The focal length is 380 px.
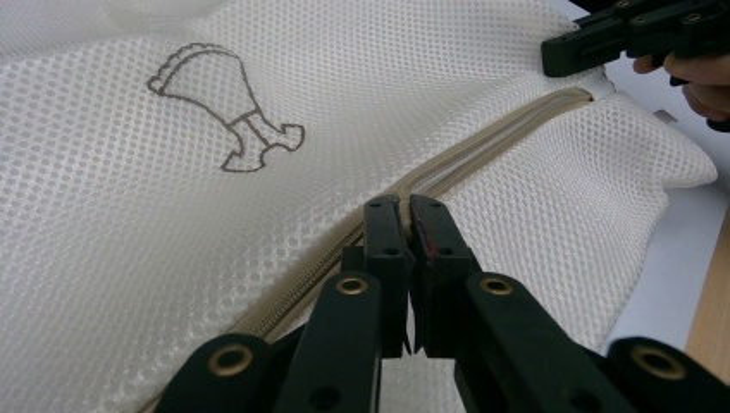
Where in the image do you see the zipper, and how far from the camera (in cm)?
(482, 145), 18.1 cm

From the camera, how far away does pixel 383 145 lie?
181mm

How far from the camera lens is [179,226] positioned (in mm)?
157

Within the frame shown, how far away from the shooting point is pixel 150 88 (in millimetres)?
182

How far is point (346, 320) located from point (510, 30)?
0.790ft

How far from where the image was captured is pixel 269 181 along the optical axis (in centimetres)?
17.5

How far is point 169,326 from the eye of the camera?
110 mm

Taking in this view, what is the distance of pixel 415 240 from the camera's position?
0.304ft

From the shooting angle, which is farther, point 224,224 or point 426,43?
point 426,43

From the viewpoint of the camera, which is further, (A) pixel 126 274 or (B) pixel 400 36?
(B) pixel 400 36

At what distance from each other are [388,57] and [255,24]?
8.1 centimetres

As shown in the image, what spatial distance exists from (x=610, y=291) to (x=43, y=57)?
0.276 m

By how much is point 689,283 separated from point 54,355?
12.04 inches

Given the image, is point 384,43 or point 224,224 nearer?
point 224,224

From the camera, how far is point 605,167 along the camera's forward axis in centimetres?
20.4

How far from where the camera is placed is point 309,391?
5.1 cm

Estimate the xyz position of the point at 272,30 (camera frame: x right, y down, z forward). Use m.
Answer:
(-0.055, -0.105, 0.220)

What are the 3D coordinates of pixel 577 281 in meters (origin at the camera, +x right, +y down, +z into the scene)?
(0.098, 0.034, 0.171)
